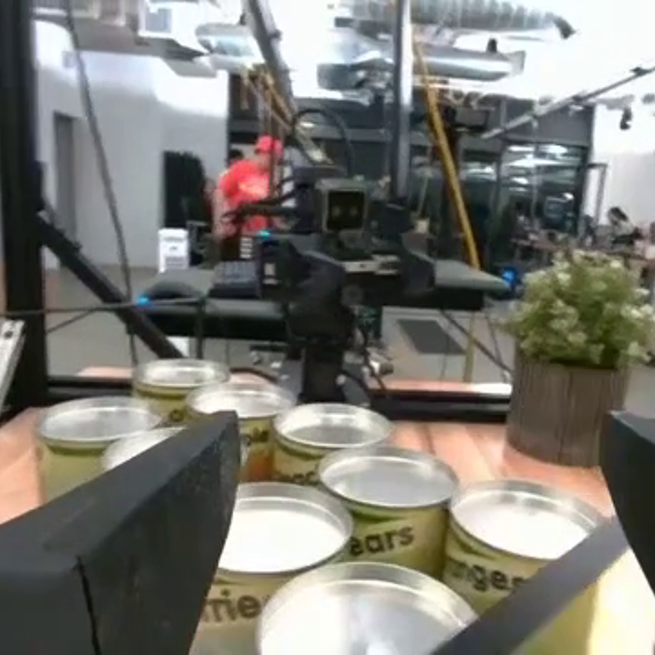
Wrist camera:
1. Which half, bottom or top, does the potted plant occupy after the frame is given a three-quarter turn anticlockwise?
Bottom
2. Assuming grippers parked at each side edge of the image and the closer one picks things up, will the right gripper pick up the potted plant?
Yes
